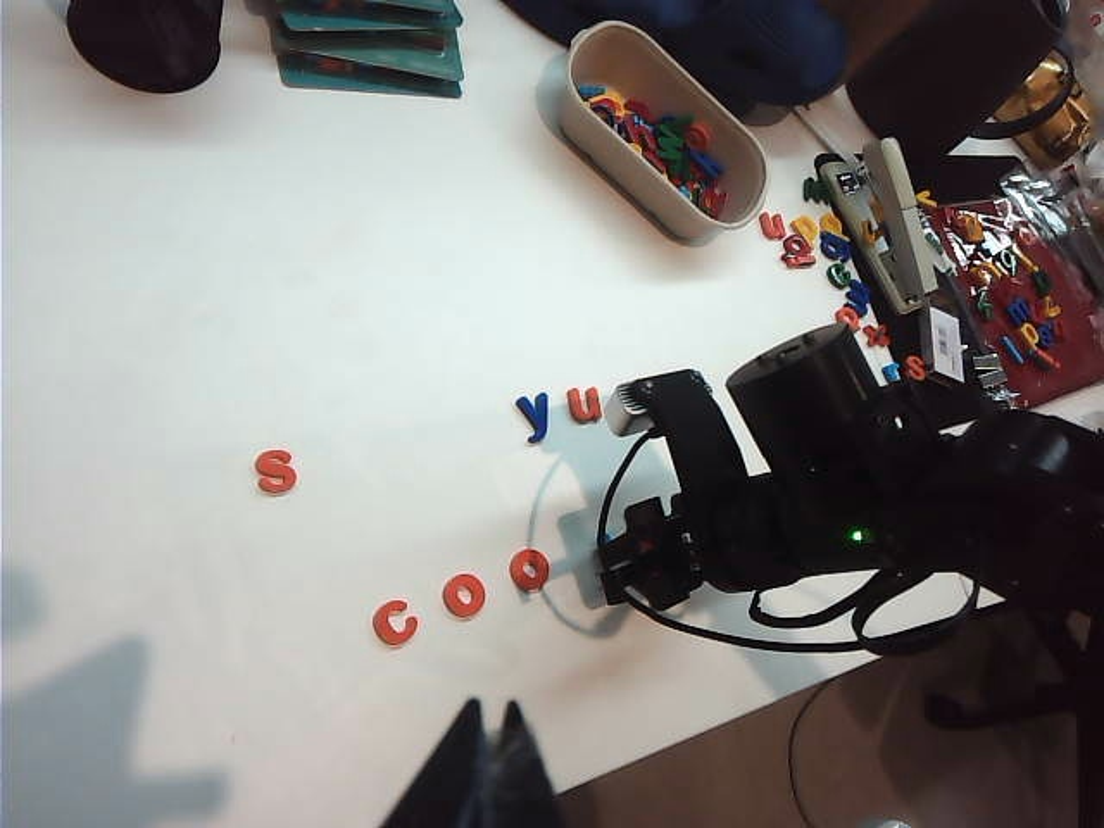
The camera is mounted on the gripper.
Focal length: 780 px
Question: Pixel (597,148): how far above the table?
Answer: 0.016 meters

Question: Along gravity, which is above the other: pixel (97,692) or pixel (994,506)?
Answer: pixel (994,506)

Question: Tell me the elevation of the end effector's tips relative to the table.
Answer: 0.358 meters

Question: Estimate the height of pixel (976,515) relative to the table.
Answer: 0.253 meters

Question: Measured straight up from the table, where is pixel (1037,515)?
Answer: 0.271 meters

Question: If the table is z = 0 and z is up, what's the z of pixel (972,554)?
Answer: 0.247 meters

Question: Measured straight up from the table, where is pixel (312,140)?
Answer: 0.000 meters

